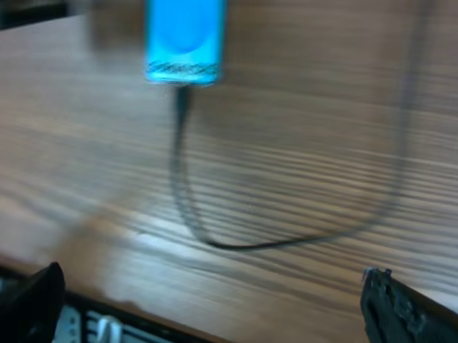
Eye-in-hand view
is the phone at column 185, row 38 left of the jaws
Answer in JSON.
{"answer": true}

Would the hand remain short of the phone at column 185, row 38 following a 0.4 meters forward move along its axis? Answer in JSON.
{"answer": false}

